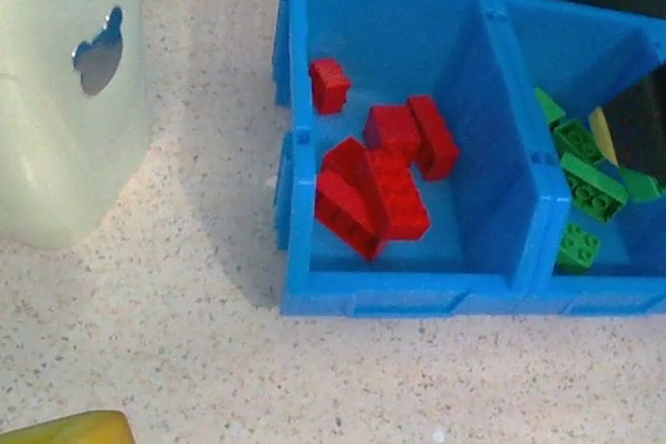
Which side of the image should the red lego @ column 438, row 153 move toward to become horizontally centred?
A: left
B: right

A: left

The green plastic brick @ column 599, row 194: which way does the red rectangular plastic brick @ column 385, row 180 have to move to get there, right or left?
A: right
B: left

A: right

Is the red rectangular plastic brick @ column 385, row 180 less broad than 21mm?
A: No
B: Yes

A: No

